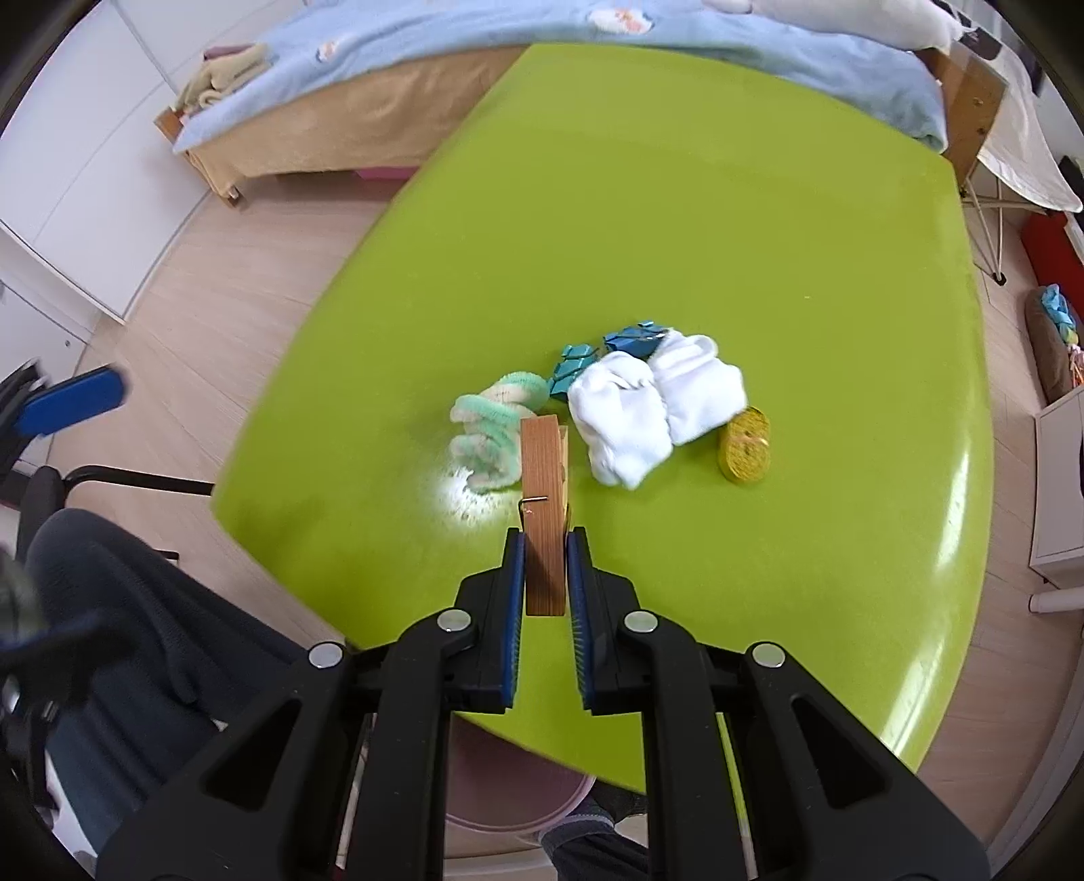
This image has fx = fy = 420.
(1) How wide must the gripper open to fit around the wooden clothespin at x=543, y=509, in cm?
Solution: 1.4 centimeters
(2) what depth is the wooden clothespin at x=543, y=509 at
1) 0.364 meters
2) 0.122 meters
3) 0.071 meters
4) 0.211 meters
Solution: 2
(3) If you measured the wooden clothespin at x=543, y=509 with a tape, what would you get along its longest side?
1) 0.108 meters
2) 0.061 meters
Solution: 2
